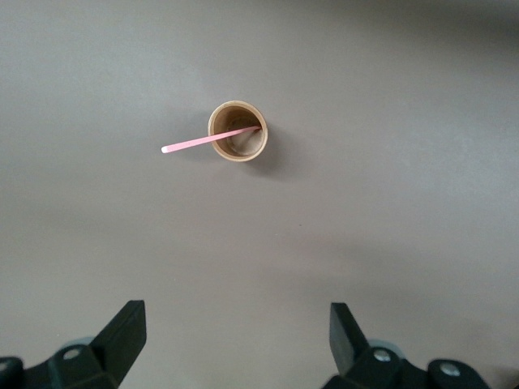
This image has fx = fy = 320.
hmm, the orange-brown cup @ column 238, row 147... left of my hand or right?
left

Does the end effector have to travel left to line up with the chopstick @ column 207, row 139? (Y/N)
Y.

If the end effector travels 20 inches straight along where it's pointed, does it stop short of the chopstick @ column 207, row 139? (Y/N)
N.

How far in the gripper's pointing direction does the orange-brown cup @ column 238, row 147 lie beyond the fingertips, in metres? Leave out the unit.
0.399

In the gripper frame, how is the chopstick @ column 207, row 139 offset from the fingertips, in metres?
left 0.058, up 0.103, forward 0.259

